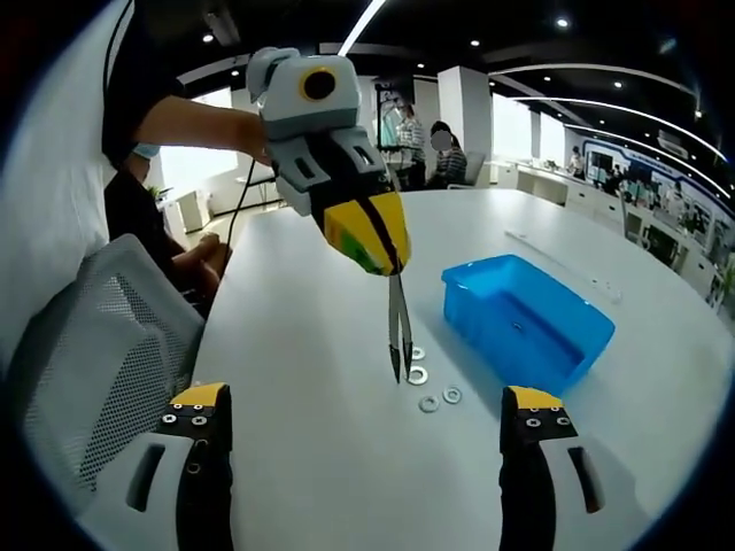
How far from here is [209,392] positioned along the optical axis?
0.286ft

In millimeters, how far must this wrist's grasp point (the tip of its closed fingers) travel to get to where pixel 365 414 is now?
54

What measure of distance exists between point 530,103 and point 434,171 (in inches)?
179.72

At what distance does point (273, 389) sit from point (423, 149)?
8.769 feet

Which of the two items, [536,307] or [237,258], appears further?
[237,258]

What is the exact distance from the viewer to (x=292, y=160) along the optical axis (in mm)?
143

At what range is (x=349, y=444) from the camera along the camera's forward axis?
5.56 inches

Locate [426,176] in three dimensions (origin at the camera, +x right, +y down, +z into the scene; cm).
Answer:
(62.1, -112.5, 238.2)

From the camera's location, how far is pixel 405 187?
2.31m

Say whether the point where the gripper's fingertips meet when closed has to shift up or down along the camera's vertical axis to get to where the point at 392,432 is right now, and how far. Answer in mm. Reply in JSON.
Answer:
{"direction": "down", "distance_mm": 47}

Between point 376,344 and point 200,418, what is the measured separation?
0.578 ft

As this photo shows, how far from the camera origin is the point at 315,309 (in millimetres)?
277

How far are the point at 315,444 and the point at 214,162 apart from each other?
4.75 meters

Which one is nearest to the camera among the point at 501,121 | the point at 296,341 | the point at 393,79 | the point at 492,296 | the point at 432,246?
the point at 296,341

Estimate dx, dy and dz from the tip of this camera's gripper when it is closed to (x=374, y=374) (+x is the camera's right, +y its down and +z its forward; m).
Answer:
(0.001, 0.018, 0.071)

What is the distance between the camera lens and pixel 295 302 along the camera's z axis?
11.46 inches

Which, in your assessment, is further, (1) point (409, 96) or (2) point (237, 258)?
(1) point (409, 96)

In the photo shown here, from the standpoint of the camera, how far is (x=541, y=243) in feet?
1.36

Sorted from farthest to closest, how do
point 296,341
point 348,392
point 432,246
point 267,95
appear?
1. point 432,246
2. point 296,341
3. point 348,392
4. point 267,95

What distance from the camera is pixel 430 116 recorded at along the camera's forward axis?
368.8cm

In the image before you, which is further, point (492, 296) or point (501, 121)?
point (501, 121)

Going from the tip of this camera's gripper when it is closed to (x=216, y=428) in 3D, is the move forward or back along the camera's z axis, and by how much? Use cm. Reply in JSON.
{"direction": "back", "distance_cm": 6.1}

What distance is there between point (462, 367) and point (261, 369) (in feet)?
0.60

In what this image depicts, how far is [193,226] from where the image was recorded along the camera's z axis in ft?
10.63

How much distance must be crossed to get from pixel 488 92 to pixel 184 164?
5653mm

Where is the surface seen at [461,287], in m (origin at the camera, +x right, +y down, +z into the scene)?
(0.084, 0.006, 0.211)

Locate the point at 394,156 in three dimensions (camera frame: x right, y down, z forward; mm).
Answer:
(241, -1164, 2052)
